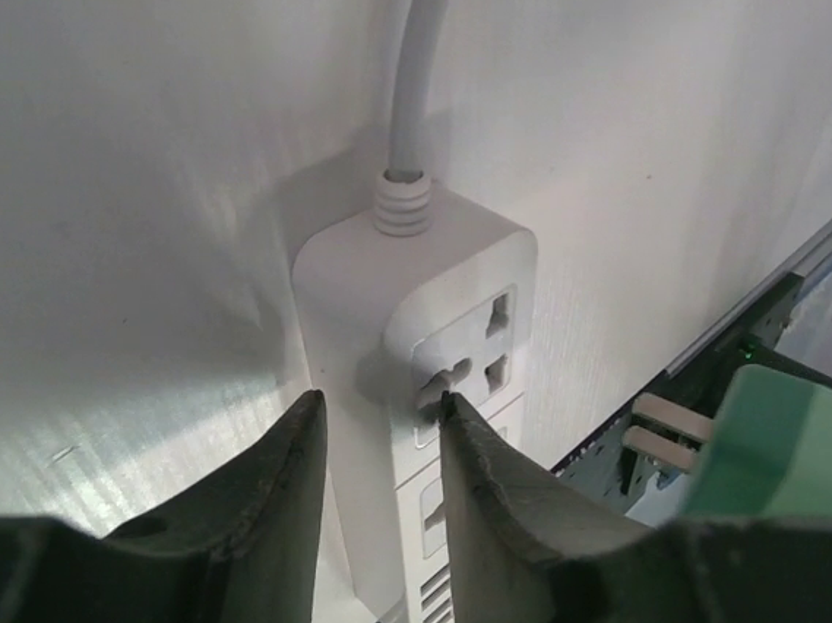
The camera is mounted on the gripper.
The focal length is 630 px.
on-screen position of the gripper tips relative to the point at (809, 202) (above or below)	below
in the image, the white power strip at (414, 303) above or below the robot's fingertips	above
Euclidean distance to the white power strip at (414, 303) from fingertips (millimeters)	34
